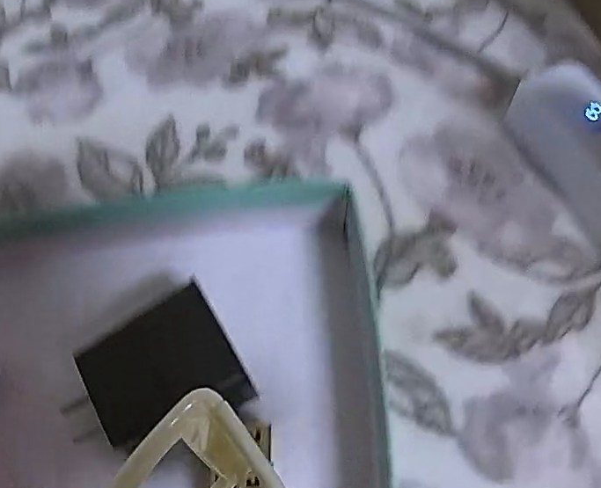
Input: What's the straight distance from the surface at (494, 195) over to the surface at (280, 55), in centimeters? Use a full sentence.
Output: A straight line from the surface at (494, 195) to the surface at (280, 55) would be 12.7 cm long.
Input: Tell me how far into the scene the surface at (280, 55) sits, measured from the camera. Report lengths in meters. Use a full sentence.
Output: The surface at (280, 55) is at a depth of 0.275 m.
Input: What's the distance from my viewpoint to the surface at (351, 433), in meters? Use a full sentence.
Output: The z-distance from the camera to the surface at (351, 433) is 0.182 m.
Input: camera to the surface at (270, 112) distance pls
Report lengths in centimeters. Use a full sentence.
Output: The surface at (270, 112) appears at a camera distance of 25.5 cm.
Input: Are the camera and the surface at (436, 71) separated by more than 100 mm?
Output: yep
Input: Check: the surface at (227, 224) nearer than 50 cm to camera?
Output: yep
